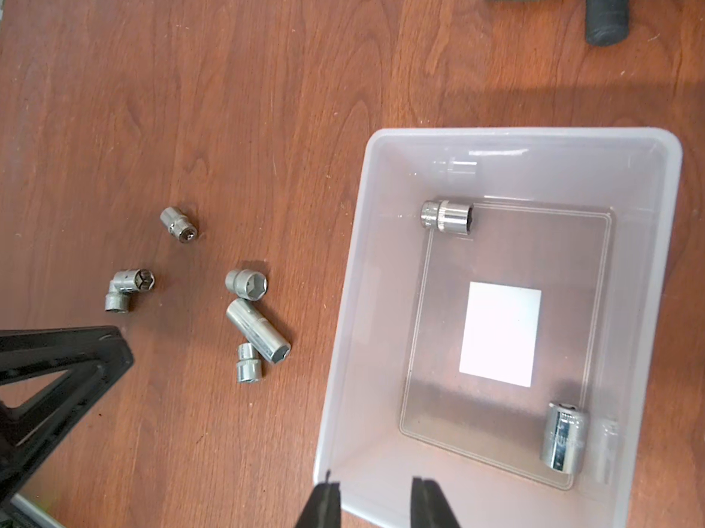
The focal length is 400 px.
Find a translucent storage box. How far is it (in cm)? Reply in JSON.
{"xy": [491, 322], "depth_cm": 20.9}
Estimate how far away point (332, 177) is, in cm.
26.2
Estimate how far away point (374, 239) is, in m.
0.177
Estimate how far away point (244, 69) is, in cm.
30.8
